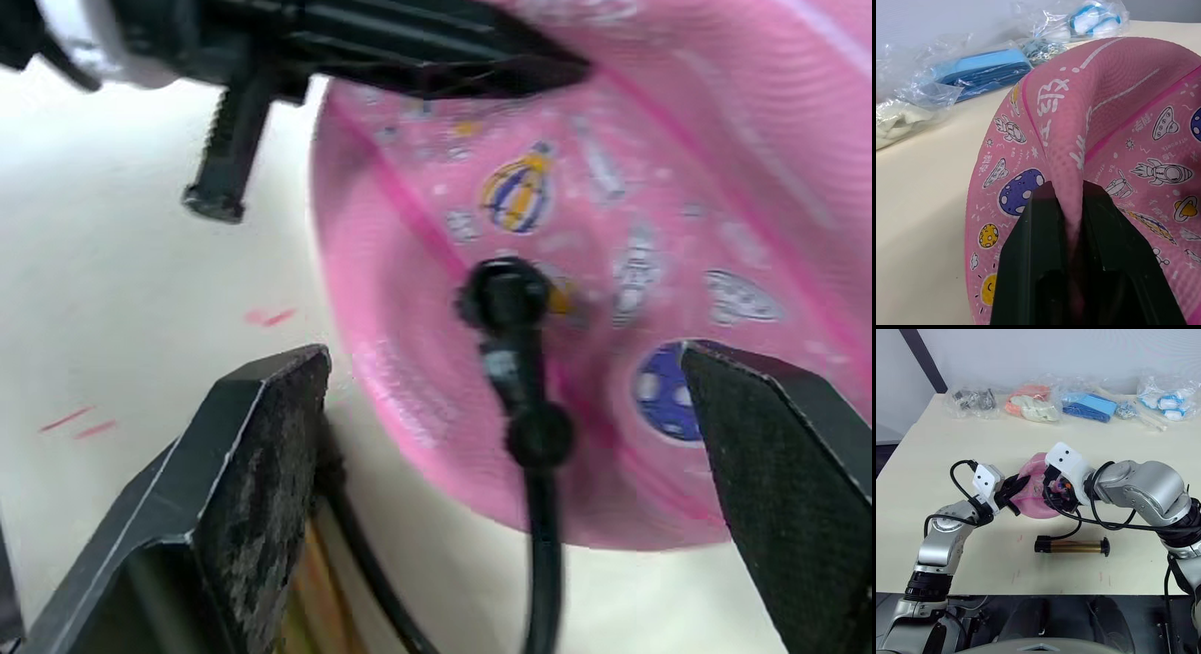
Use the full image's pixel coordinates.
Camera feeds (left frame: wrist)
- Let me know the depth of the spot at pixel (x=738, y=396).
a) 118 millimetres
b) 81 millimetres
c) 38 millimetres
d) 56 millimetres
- b
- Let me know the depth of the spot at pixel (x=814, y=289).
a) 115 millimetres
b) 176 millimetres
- a
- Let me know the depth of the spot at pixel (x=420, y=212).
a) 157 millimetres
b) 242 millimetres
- a
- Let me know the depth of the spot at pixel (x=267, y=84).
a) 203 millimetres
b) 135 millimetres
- b
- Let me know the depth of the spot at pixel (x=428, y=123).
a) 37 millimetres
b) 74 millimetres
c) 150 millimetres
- c
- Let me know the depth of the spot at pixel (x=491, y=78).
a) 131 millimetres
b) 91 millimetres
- a
